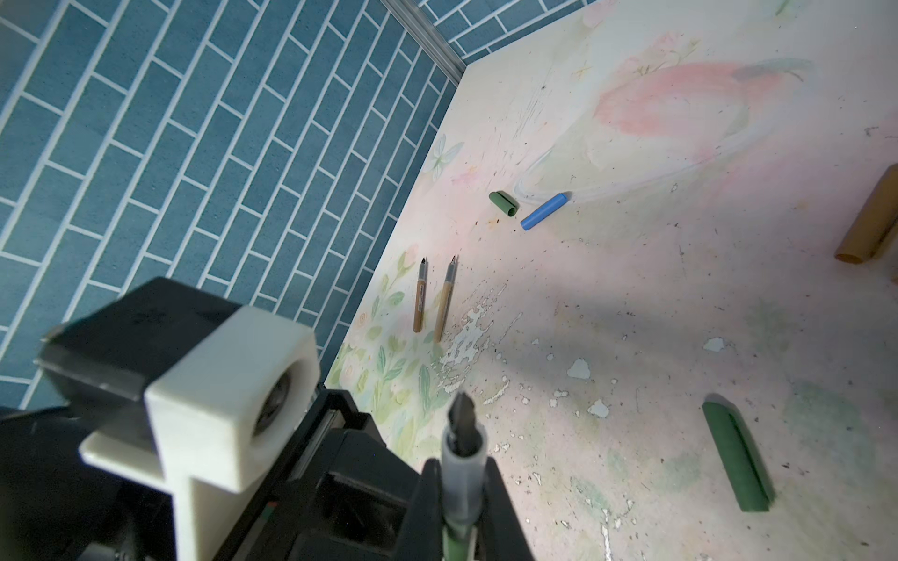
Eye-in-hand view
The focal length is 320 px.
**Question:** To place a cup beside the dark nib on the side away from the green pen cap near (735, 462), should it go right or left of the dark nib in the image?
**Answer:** Left

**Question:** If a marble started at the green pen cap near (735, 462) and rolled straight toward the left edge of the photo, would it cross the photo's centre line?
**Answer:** Yes

